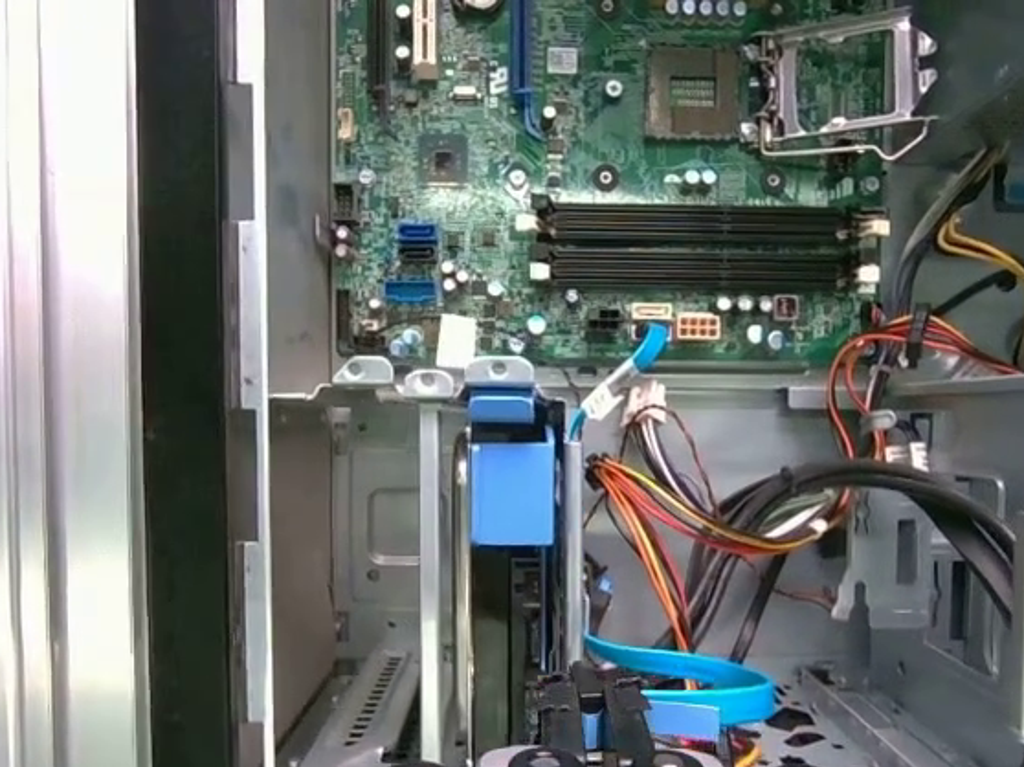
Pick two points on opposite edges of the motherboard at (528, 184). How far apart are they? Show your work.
Real size ≈ 24.2 cm
Edges: (333, 184), (881, 184)
Size in the image = 881 - 333 = 548 px
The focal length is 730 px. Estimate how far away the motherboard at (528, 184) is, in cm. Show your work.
Depth = focal length · real size / size in the image = 730 · 24.2 / 548 = 32.2 cm
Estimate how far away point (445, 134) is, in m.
0.317
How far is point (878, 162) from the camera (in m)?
0.321
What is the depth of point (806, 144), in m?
0.319
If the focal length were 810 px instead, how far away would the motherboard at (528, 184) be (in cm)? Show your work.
Depth = focal length · real size / size in the image = 810 · 24.2 / 548 = 35.8 cm
